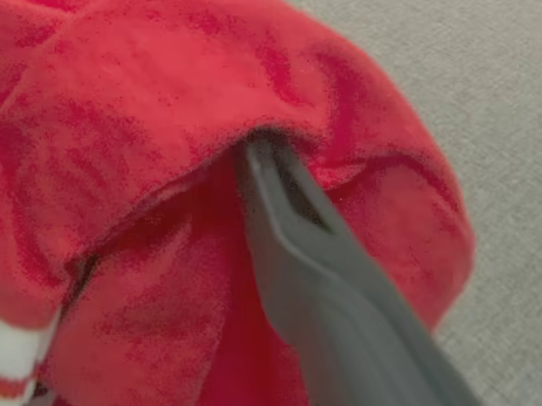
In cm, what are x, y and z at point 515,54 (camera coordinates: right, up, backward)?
(11.1, 6.9, -33.2)

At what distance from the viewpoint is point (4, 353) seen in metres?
0.109

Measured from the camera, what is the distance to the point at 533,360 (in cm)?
21.0

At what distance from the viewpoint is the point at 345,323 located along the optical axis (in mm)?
77

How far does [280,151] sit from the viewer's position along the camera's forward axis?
0.100 metres

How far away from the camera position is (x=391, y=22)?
12.89 inches

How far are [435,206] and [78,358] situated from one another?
0.207ft

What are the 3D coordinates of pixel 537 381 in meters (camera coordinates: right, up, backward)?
(0.069, -0.046, -0.205)

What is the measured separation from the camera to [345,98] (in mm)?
114

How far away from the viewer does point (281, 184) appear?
0.095m

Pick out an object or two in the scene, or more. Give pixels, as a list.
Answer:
- garment (137, 87)

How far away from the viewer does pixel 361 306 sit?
0.079m
